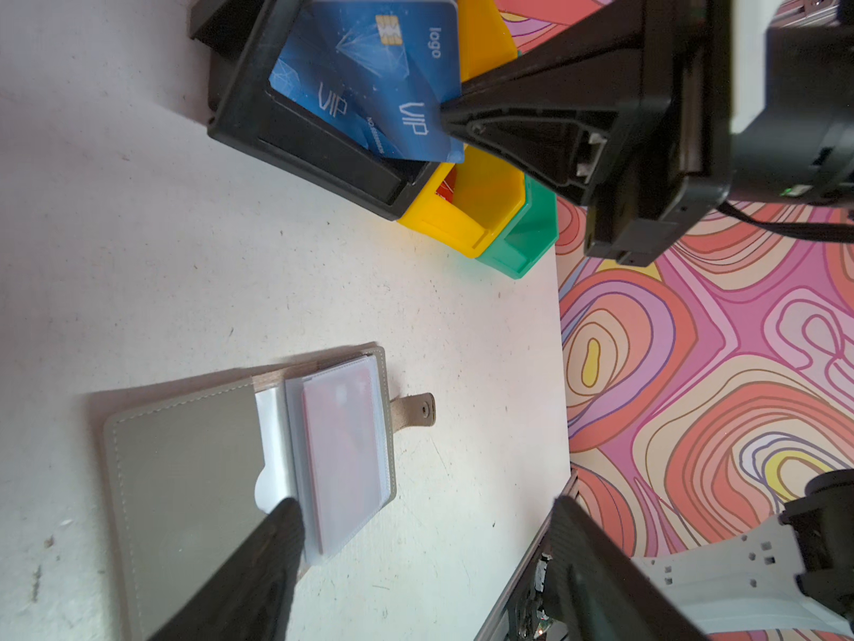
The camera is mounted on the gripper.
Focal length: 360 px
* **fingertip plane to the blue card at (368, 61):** 12.3 centimeters
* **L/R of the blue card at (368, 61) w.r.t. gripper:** left
